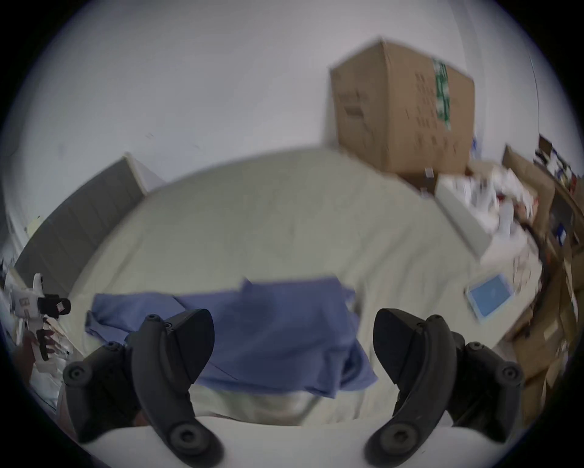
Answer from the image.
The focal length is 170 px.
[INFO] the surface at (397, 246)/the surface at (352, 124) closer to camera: surface at (397, 246)
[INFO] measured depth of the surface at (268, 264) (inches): 12.6
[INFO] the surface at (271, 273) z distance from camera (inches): 12.0
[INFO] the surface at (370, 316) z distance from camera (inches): 8.7
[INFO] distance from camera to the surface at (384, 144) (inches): 19.8
